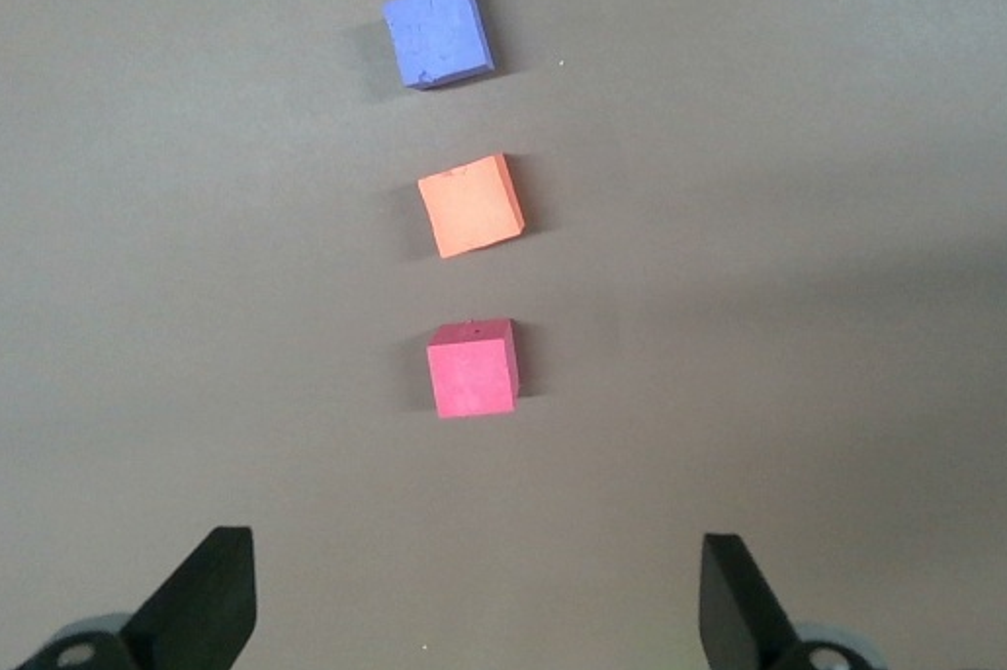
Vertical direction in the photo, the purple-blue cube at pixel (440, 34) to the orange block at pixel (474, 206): down.
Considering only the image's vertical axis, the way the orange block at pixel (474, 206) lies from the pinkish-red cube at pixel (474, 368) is up.
